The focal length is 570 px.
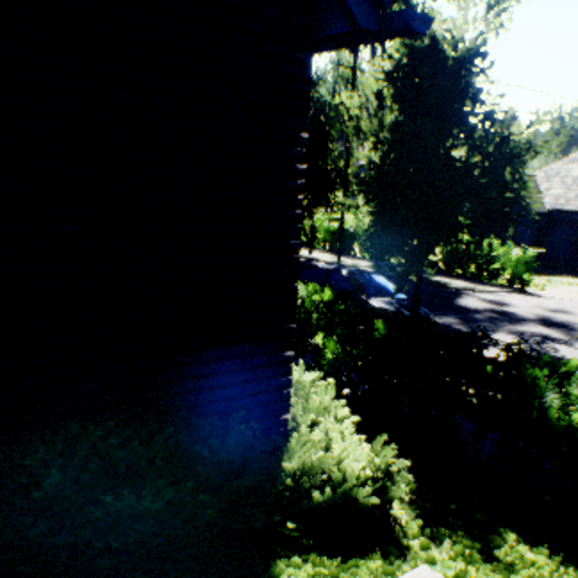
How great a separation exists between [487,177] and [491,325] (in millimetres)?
7065

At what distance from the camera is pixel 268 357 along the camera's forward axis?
4687 millimetres

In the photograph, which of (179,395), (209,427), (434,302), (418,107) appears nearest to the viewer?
(209,427)

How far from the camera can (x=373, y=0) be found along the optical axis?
159 inches

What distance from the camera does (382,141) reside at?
11.3 metres

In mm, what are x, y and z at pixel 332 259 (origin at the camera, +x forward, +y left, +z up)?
(29622, -2333, 1405)

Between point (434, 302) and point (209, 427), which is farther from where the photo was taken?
point (434, 302)

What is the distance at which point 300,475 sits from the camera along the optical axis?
14.3 feet

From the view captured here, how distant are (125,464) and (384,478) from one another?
2408mm

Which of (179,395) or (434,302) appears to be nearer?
(179,395)

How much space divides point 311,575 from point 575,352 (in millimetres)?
12930

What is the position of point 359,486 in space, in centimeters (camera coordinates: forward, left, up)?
(458, -59, -164)

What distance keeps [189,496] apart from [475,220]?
31.6ft

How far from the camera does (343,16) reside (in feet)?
13.6

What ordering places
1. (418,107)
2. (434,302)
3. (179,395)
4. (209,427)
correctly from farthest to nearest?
(434,302)
(418,107)
(179,395)
(209,427)

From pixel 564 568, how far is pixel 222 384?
3717mm

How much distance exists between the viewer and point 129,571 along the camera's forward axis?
3393 millimetres

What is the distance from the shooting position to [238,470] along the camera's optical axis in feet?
12.7

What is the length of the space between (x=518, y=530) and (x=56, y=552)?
4660 millimetres

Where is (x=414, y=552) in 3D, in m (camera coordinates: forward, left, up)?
(4.47, -1.03, -2.16)

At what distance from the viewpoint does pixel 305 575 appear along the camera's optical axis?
3.55 metres

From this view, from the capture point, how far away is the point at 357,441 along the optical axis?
17.1 ft
